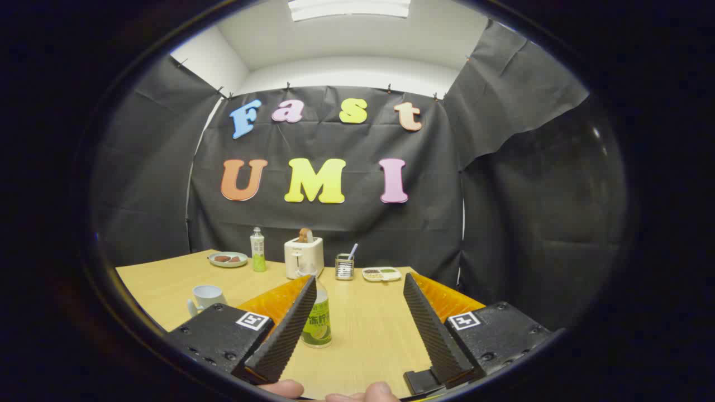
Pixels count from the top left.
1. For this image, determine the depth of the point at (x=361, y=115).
Around 1.031 m.
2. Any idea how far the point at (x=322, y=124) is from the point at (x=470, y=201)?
They're about 1.023 m apart.
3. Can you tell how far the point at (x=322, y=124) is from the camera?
Maybe 1.012 m.
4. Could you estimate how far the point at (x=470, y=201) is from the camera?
The camera is 0.849 m from the point at (x=470, y=201).
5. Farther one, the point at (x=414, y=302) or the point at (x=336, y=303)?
It's the point at (x=336, y=303).
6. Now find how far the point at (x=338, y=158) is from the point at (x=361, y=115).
~0.383 m
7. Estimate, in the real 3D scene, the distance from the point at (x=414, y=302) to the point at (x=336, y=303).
Estimated: 0.417 m.
